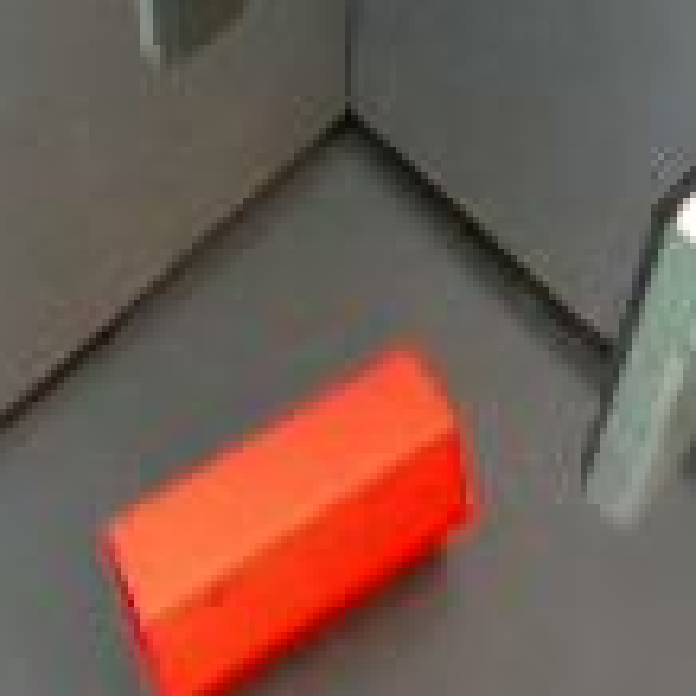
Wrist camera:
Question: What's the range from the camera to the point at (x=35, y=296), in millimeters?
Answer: 343 millimeters

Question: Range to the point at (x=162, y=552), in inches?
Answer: 10.7 inches

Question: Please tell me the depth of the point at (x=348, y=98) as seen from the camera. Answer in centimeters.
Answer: 41.5 centimeters

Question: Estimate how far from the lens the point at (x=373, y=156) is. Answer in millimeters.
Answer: 414 millimeters

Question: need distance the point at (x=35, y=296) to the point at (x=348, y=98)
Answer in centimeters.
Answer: 14.4 centimeters

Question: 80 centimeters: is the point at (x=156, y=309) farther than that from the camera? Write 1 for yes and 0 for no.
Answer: 0

